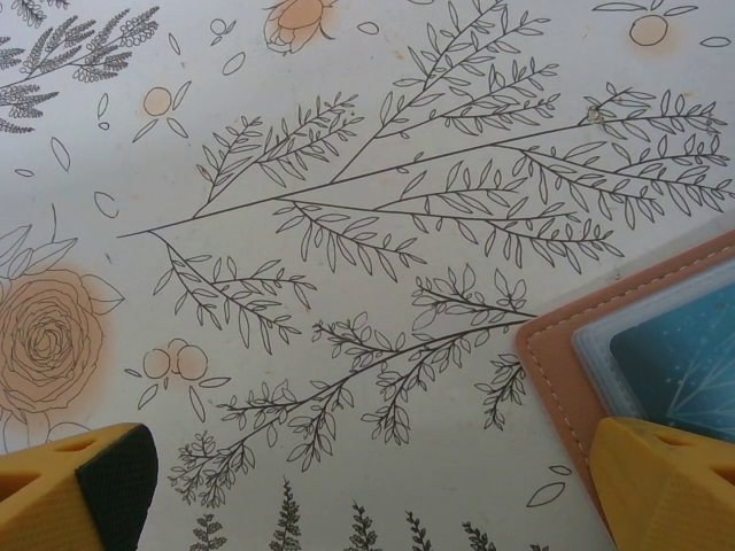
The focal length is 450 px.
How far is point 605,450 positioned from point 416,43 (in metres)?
0.107

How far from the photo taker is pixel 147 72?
0.445 ft

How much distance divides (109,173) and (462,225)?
0.104m

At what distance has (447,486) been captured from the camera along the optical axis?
0.103m

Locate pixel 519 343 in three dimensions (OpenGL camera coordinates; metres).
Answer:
(0.036, -0.016, -0.104)

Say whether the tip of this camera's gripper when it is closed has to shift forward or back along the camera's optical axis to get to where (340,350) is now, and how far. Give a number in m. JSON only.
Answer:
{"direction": "forward", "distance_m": 0.019}

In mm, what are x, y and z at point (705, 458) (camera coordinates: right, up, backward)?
(54, -29, -71)

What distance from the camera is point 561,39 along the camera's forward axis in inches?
4.43

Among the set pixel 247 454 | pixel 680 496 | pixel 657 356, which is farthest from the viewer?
pixel 247 454

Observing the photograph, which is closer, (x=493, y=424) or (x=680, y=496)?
(x=680, y=496)

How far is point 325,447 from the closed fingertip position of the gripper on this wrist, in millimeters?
21

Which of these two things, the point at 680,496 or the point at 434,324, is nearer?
the point at 680,496

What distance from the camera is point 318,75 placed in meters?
0.124

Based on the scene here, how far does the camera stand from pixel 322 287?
11.6 centimetres

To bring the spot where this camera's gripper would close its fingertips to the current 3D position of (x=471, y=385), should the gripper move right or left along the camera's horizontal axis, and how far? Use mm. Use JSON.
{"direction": "right", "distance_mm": 23}

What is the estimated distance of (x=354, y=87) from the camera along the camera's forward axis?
0.399ft

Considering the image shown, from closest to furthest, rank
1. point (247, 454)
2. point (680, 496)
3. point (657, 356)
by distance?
1. point (680, 496)
2. point (657, 356)
3. point (247, 454)

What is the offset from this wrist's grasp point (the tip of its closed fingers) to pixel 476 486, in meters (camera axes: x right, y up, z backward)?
(0.024, -0.013, -0.009)

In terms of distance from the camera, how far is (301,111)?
0.124 m

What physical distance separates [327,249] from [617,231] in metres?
0.069

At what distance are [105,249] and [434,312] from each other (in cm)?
9.6

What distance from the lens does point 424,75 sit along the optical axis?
0.388 ft

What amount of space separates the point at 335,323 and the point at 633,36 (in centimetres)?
10.1

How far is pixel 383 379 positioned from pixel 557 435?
1.62 inches

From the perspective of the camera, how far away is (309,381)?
0.113 m

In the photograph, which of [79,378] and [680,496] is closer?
[680,496]

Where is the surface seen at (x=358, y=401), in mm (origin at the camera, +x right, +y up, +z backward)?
(-1, -31, -110)
